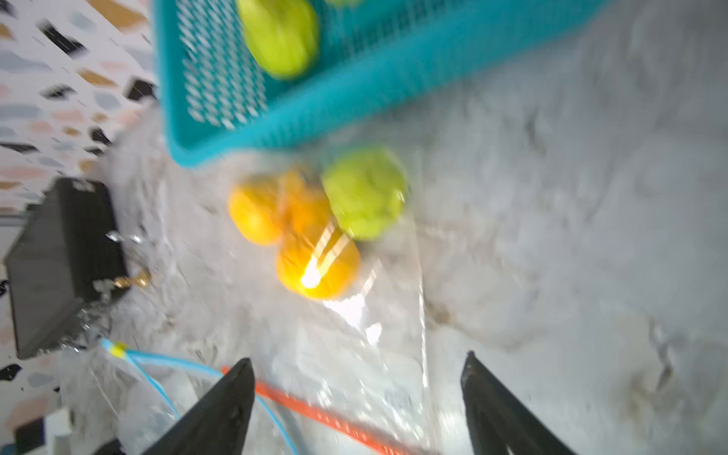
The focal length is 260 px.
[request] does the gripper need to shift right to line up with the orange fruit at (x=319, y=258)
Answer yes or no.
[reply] No.
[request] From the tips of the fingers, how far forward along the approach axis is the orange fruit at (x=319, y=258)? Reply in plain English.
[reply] In the gripper's forward direction, the gap from the tips to the orange fruit at (x=319, y=258) measures 11.1cm.
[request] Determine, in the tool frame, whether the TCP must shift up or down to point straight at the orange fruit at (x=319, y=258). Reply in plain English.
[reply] In the gripper's frame, the vertical direction toward the orange fruit at (x=319, y=258) is down.
